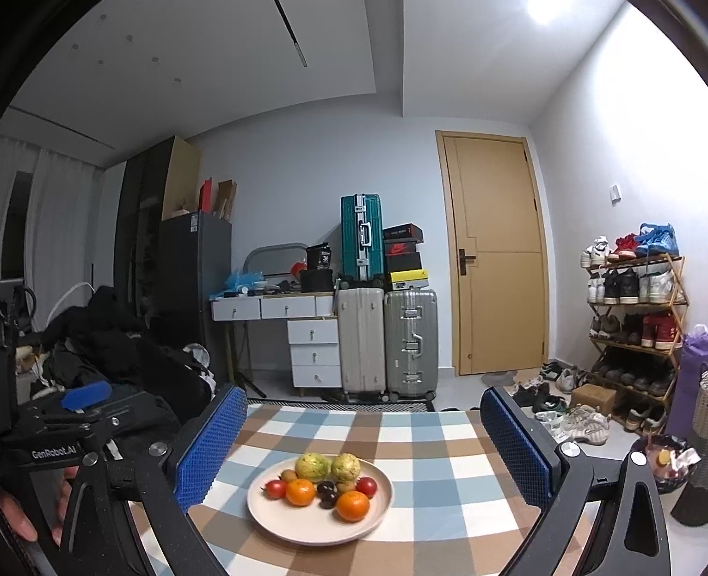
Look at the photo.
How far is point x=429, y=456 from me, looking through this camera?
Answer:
41.4cm.
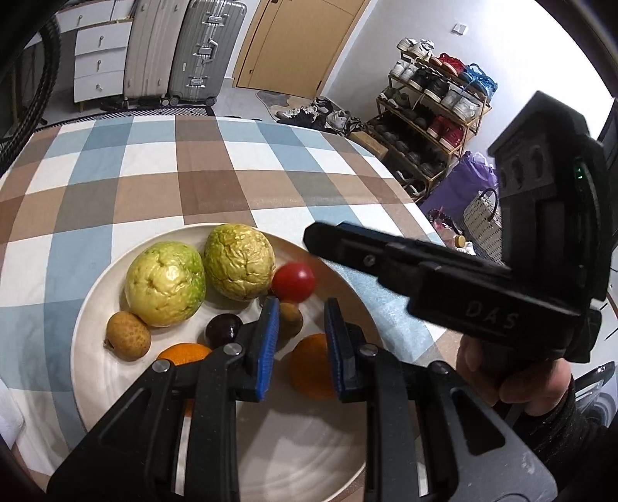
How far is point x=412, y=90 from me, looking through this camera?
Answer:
126.8cm.
